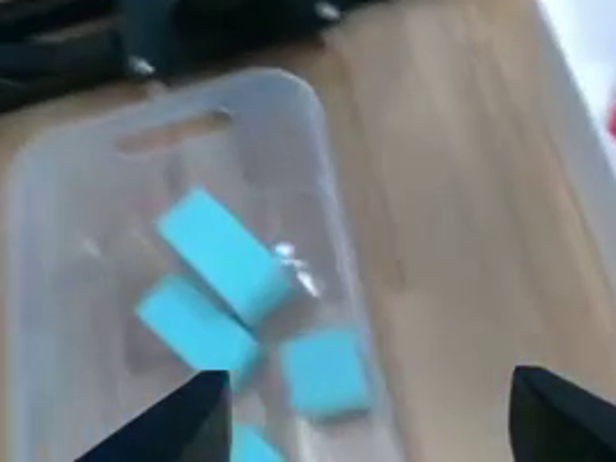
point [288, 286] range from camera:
35 centimeters
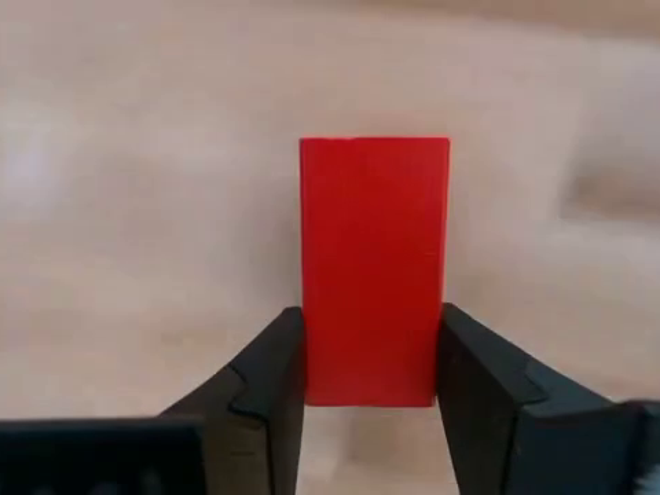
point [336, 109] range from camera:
12 centimeters
